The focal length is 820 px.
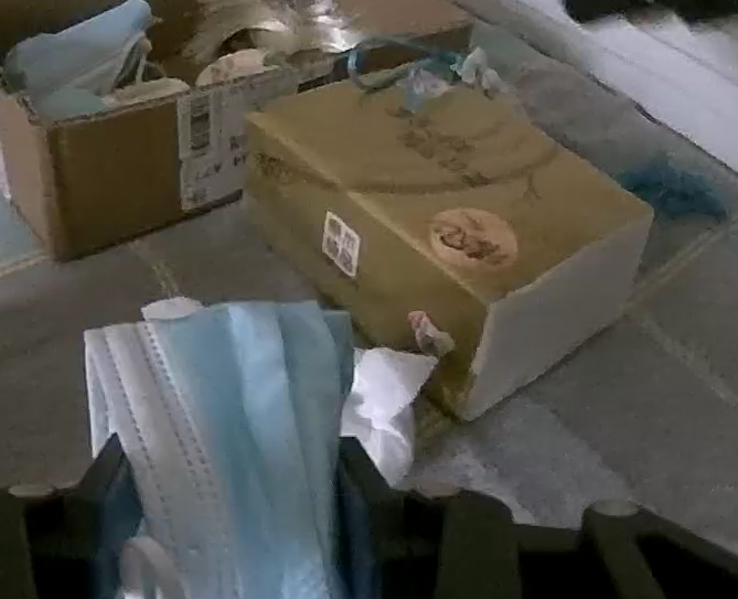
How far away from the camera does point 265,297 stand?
32.1 centimetres

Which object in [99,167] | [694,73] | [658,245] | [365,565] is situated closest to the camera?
[365,565]

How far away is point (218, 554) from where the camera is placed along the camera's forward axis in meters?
0.122

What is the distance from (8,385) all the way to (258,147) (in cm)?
13.2

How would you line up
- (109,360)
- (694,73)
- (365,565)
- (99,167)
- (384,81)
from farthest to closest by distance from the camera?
(694,73) → (384,81) → (99,167) → (109,360) → (365,565)

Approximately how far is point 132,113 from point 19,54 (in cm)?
11.3

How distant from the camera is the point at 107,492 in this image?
11.0 centimetres

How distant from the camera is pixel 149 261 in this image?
12.99 inches

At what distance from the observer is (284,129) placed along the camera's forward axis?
11.97 inches

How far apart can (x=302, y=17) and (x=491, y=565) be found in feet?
1.398

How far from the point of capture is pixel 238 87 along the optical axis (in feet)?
1.049

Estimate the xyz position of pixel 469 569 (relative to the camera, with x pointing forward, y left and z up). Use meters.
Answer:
(0.085, -0.011, -0.029)

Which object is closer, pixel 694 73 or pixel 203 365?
pixel 203 365

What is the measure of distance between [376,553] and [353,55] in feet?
0.864

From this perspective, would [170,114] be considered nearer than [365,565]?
No

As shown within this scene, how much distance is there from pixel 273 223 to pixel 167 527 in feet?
0.711

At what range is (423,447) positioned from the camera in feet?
0.907

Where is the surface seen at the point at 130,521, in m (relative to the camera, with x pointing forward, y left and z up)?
(0.120, 0.036, -0.035)

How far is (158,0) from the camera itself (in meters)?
0.414

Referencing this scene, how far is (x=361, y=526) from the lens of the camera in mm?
116

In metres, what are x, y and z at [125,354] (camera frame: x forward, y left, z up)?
(0.144, 0.043, -0.010)

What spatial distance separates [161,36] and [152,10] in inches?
0.69

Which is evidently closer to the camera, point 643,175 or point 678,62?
point 643,175
